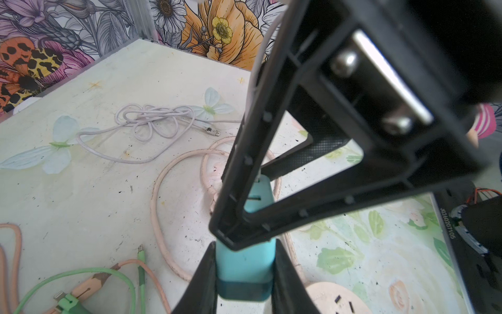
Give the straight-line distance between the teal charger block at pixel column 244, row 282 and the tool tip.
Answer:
0.017 meters
